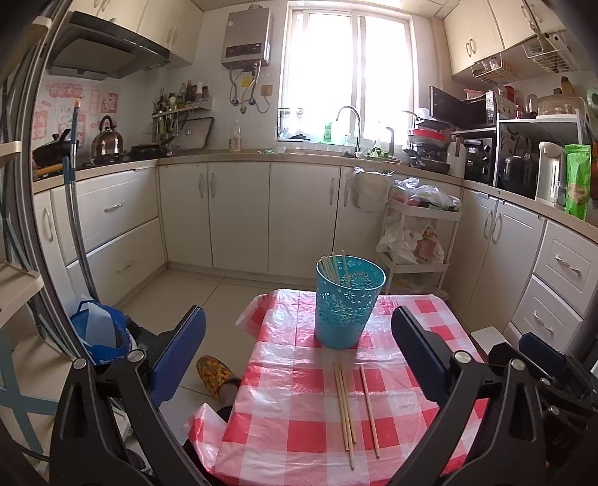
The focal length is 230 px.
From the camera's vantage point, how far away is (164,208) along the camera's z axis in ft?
4.295

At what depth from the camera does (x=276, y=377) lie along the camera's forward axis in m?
0.354

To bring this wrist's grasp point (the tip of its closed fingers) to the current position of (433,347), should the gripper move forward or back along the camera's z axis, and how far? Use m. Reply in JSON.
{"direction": "back", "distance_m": 0.055}

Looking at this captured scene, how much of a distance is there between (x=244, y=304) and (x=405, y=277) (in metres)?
0.899

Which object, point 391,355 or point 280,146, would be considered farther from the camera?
point 280,146

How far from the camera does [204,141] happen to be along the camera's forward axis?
1.541 metres

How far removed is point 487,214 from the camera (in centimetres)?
84.1

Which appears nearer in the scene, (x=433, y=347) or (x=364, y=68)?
(x=433, y=347)

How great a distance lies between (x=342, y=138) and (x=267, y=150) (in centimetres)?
57.8

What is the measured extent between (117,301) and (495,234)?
1.958 metres

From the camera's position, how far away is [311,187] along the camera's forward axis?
119.3cm

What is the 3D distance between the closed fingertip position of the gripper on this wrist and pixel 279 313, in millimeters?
419

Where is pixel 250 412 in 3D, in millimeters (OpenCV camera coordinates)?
(-72, 257, 276)

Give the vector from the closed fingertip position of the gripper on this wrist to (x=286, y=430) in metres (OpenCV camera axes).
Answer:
(-0.016, 0.238, 0.121)

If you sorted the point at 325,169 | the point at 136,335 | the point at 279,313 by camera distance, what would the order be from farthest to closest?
1. the point at 325,169
2. the point at 136,335
3. the point at 279,313

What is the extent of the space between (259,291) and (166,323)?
0.587 m

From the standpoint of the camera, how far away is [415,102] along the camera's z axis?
1.429 meters

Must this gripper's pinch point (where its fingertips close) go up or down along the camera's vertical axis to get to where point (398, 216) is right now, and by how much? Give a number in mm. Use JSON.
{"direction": "up", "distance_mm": 161}

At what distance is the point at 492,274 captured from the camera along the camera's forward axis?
2.567 ft

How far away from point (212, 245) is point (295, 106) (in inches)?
47.61

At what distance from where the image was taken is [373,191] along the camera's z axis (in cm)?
102.1

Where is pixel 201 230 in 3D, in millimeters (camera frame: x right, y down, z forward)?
(-598, -78, 1343)

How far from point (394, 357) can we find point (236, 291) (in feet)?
3.595

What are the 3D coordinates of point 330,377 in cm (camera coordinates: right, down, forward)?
(6.0, 24.0, 35.9)

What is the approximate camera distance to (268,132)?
159.3 centimetres

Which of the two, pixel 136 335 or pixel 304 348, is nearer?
pixel 304 348

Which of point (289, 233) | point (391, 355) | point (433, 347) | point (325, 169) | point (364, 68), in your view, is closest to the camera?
point (433, 347)
